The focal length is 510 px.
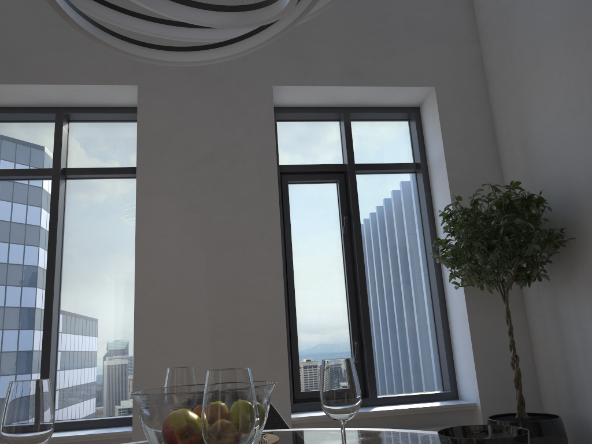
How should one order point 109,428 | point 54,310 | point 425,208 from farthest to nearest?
1. point 425,208
2. point 54,310
3. point 109,428

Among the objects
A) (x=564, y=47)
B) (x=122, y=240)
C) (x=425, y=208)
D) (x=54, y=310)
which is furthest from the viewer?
(x=425, y=208)

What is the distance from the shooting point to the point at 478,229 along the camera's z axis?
10.4 feet

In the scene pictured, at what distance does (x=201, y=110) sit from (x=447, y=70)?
6.55ft

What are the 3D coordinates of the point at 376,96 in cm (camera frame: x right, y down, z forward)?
(66, -102, 420)

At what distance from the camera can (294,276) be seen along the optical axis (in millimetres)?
4040

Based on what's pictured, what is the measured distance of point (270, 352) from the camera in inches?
135

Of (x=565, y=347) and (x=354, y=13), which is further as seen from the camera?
(x=354, y=13)

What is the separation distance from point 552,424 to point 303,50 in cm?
308

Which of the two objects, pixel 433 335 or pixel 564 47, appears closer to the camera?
pixel 564 47

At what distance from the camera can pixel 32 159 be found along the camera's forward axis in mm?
4024

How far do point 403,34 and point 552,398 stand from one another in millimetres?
2935

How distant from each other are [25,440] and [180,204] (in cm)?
283

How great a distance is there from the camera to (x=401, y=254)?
4197 millimetres

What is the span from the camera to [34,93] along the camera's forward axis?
3.82m

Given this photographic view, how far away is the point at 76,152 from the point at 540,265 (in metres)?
3.47

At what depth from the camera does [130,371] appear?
3.72m

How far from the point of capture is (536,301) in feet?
11.7

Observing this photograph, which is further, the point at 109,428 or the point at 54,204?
the point at 54,204

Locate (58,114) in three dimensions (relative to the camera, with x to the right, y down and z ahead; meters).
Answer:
(-1.86, -0.84, 4.01)

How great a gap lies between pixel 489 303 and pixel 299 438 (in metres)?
2.62

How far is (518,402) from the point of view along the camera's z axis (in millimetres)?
3101

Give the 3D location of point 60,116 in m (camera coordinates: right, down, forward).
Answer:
(-1.84, -0.82, 4.01)
